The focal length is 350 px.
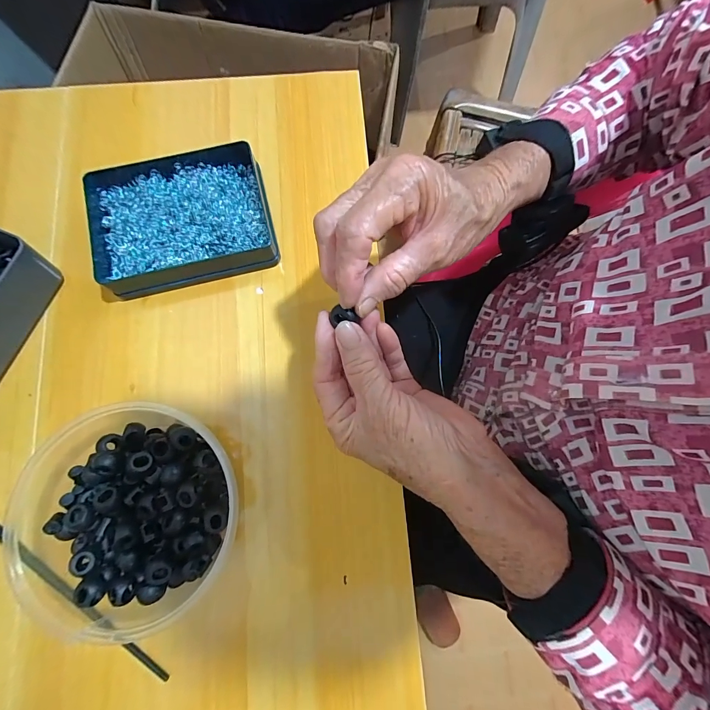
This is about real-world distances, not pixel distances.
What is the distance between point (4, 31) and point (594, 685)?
1155 millimetres

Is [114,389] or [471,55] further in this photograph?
[471,55]

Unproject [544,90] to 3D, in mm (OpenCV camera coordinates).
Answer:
(693, -971, 1267)

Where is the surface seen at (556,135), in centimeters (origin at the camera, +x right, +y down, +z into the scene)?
(14.1, -15.4, 24.2)

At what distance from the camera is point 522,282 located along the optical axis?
35.2cm

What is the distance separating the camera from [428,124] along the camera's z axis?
94.0 centimetres

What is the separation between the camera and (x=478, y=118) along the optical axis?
66.7cm

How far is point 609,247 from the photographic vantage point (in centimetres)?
23.4

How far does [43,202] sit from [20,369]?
164 millimetres

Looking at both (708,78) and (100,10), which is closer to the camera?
(708,78)

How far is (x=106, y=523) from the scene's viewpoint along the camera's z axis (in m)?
0.241

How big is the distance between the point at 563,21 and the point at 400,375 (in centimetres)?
159.4

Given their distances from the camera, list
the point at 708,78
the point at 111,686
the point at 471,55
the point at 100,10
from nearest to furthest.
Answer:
the point at 708,78
the point at 111,686
the point at 100,10
the point at 471,55

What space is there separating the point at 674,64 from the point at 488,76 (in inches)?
39.38

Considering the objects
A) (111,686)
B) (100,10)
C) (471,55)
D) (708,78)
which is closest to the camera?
(708,78)

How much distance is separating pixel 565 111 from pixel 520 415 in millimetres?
229

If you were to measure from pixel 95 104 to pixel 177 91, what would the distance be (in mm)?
77

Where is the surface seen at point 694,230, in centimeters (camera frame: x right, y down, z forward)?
(18.9, -6.9, 19.2)

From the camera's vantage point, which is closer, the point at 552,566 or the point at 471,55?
the point at 552,566

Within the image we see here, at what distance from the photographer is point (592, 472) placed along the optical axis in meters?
0.232

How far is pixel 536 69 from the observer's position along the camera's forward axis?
123.9cm

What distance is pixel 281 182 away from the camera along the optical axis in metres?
0.338

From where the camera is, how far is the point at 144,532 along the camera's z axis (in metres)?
0.235
